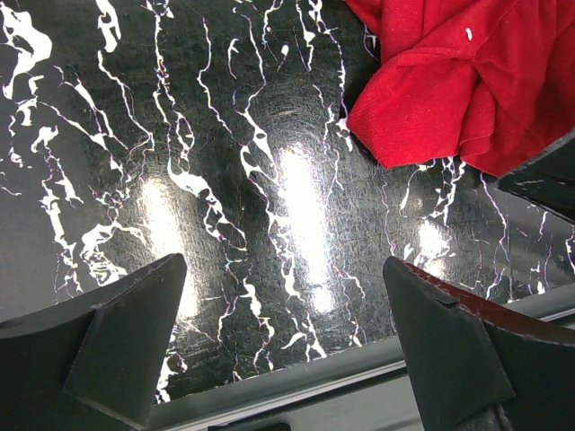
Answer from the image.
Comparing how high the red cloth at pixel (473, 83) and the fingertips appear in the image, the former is higher.
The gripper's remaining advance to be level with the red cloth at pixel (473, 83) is 17.2 centimeters.
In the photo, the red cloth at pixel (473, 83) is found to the right of the gripper.
